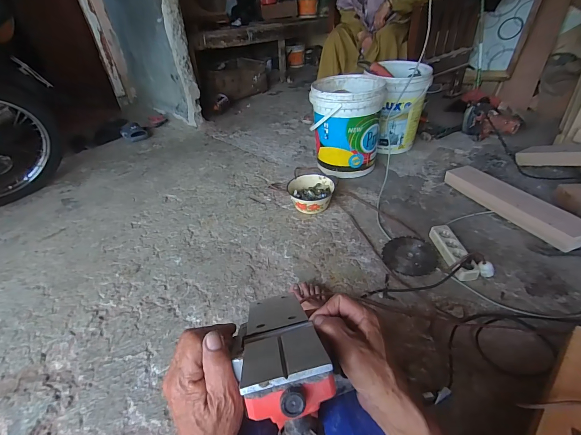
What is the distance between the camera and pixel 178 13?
5.288 feet

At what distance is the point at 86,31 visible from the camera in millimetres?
2083

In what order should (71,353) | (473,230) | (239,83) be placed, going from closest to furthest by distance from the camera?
(71,353) < (473,230) < (239,83)

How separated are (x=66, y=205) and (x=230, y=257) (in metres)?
0.844

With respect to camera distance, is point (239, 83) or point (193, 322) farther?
point (239, 83)

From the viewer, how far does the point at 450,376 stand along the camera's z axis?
0.695 m

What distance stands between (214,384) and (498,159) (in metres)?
1.552

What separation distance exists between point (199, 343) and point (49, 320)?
0.847 m

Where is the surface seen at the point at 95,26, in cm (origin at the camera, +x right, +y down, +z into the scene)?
(-129.5, -126.7, 203.9)

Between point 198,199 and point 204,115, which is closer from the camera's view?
point 198,199

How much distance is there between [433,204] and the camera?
1193 mm

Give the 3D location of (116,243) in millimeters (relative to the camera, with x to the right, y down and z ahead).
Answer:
(-632, 96, 1118)

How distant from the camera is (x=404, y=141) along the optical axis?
4.817 feet

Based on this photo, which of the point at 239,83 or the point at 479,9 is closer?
the point at 479,9

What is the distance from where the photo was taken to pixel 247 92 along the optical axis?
7.592ft

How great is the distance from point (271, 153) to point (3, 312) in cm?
120.6

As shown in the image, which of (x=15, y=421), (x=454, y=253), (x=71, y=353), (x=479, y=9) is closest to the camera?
(x=15, y=421)

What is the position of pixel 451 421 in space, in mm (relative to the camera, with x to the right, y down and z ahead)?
(335, 423, 638)

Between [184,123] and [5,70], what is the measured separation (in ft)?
3.186

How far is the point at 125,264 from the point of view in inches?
40.77

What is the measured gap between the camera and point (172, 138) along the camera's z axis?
72.28 inches

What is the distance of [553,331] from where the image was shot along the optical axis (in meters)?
0.744

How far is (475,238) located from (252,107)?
1668 millimetres
